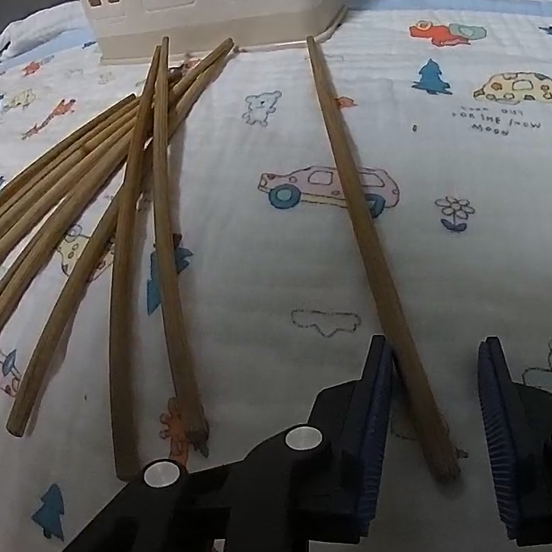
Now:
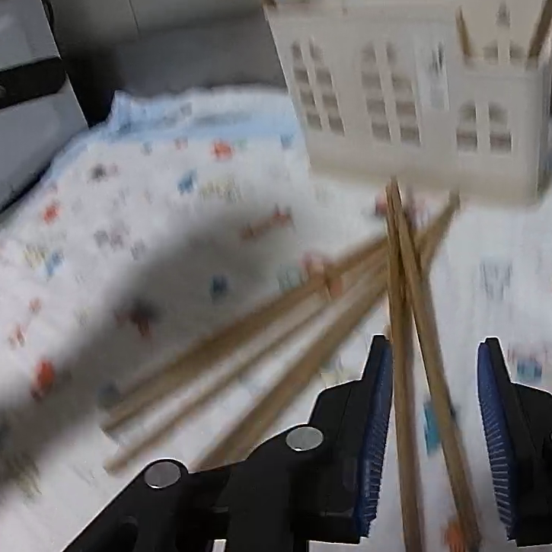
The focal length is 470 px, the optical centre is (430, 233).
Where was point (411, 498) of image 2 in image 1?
[123, 373]
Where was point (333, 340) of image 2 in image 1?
[79, 206]
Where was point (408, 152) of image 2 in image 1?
[179, 7]
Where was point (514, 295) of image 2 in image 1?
[279, 119]
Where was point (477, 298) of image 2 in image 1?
[235, 129]
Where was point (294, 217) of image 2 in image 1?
[76, 104]
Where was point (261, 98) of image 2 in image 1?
[70, 10]
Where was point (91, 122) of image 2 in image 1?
out of view
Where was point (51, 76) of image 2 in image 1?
moved
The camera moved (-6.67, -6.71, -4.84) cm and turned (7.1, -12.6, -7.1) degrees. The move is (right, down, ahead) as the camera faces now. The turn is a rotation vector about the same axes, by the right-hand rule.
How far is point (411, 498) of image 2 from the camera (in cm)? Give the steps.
Same point in image 1: (123, 373)
Lens distortion: too large to triangulate
Depth by eye ≈ 18.3 cm
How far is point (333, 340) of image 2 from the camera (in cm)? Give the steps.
Same point in image 1: (79, 206)
Lens distortion: too large to triangulate
Depth by eye ≈ 25.1 cm
